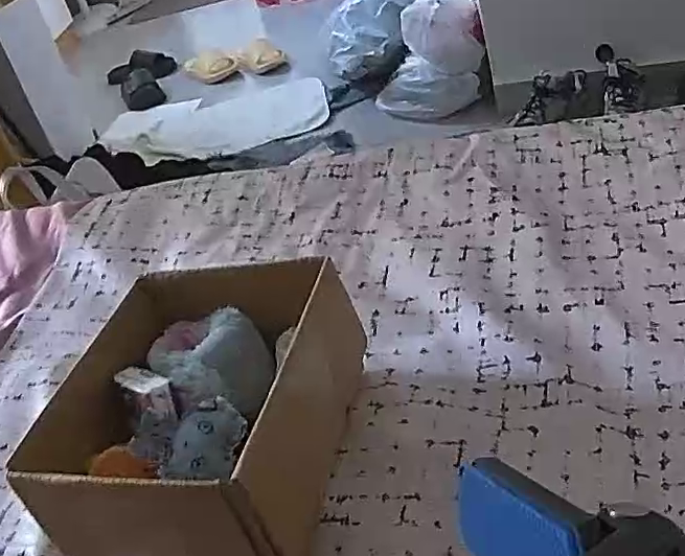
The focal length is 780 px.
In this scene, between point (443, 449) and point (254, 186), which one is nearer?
point (443, 449)

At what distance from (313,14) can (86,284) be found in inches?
79.99

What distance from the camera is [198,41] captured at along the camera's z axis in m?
2.70

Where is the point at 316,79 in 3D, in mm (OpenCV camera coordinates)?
(-63, -545, 2112)

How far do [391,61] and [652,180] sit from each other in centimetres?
130.7

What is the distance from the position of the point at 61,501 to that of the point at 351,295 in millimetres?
316

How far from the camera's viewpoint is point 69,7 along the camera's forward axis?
318.9 cm

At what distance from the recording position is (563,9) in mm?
1609

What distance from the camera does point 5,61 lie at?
5.932 feet

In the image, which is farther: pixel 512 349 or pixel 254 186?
pixel 254 186

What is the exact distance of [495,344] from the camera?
1.832 ft

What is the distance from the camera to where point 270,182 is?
2.678ft

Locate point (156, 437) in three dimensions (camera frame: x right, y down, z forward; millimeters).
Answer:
(-116, 101, 476)

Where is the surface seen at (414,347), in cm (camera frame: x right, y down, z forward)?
(5.5, 5.2, 58.3)

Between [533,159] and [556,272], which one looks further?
[533,159]

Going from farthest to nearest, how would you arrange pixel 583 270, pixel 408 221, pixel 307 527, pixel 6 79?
1. pixel 6 79
2. pixel 408 221
3. pixel 583 270
4. pixel 307 527

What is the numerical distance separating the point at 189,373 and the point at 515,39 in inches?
55.30

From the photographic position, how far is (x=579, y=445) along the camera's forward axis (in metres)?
0.47

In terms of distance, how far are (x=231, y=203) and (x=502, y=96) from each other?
109.3 centimetres

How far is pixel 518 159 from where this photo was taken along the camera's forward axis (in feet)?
2.43

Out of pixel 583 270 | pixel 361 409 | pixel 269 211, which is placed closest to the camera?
pixel 361 409

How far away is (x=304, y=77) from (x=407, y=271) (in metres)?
1.60

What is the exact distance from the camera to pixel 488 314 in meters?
0.58
